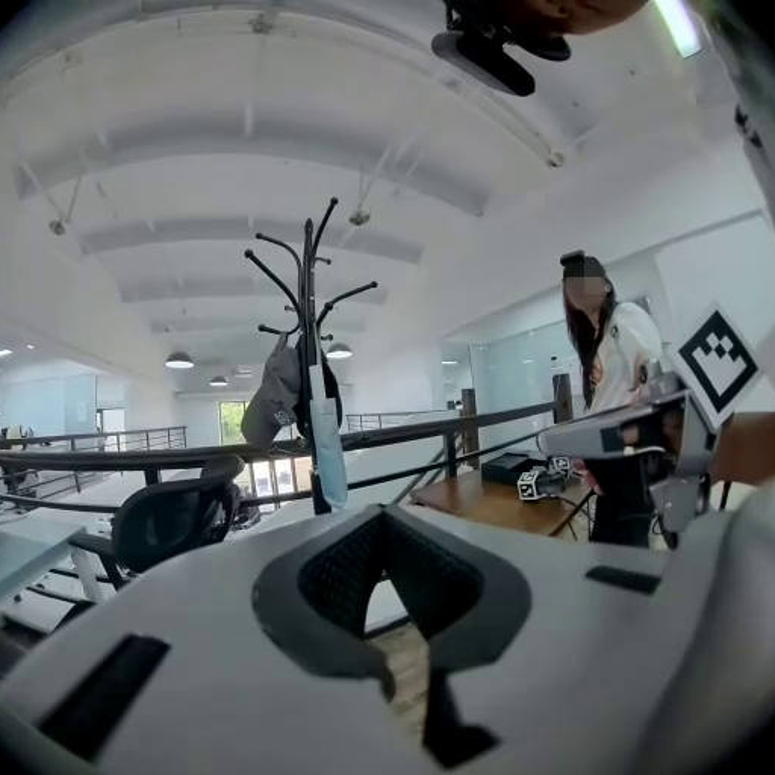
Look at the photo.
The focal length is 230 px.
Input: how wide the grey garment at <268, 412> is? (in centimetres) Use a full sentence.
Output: The grey garment at <268, 412> is approximately 9.6 centimeters in width.
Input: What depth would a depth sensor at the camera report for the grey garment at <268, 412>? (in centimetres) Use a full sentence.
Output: The grey garment at <268, 412> has a depth from the camera of 51.2 centimeters.
